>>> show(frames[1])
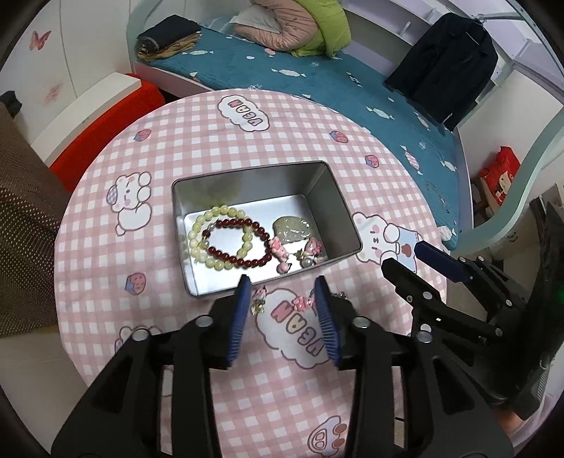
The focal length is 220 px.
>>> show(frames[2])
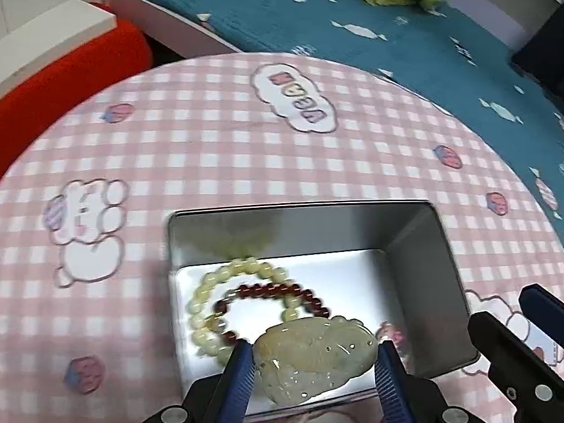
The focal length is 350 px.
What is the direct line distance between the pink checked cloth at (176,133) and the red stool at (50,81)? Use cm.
83.2 cm
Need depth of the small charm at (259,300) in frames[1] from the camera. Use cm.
19.9 cm
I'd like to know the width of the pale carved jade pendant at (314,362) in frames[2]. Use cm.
2.6 cm
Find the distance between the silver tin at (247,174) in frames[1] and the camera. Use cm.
18.2 cm
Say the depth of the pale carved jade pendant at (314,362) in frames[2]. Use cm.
11.0 cm
